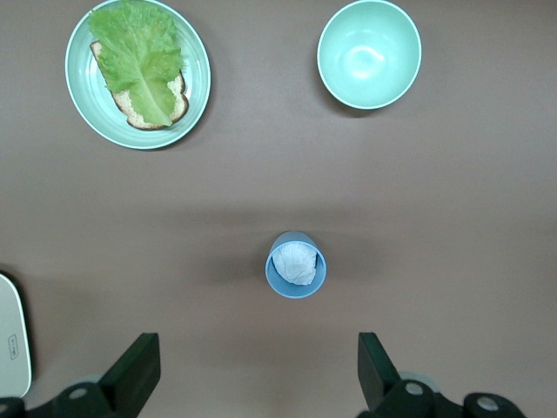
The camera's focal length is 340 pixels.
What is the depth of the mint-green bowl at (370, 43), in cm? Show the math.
Actual size ≈ 13.5 cm
Edges: (317, 54), (420, 54)
Apparent size = 420 - 317 = 103 px
Depth = focal length × actual size / apparent size = 340 × 13.5 / 103 = 44.6 cm
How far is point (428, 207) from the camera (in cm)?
52.9
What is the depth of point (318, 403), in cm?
59.7
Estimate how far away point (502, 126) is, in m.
0.506
